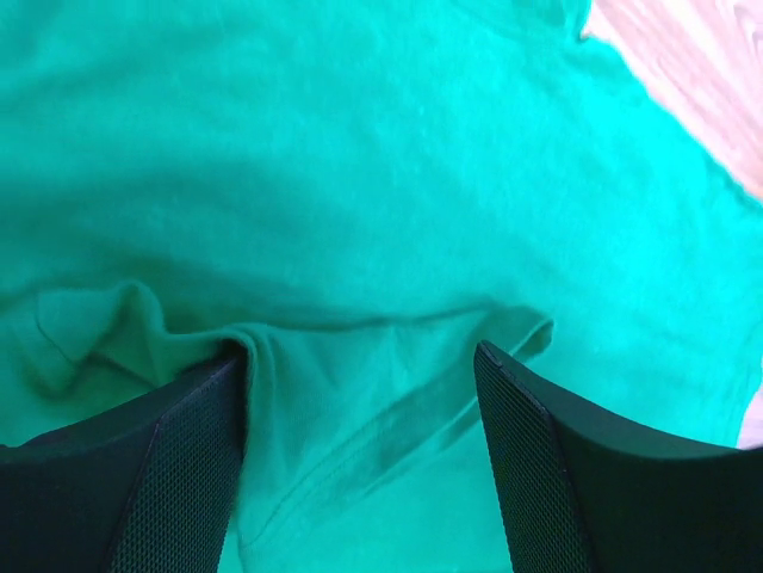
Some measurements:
Estimate how much forward motion is left before the fingertips come level with the bright green cotton t-shirt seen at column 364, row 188. Round it.
In the pointing direction, the distance still to close between the jaws and the bright green cotton t-shirt is 7 cm.
